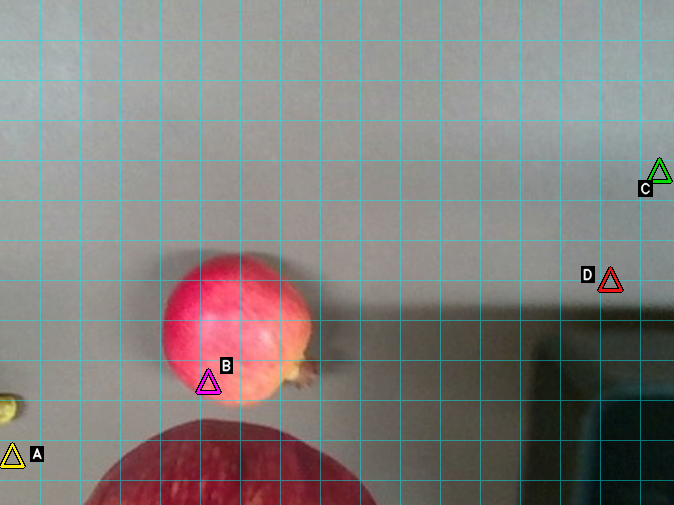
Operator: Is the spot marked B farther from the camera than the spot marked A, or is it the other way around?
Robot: spot marked A
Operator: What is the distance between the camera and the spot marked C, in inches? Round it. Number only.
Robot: 17
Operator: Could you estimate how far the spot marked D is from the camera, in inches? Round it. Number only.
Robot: 17
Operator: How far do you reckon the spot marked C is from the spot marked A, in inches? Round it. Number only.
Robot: 16
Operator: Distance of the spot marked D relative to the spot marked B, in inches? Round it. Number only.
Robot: 9
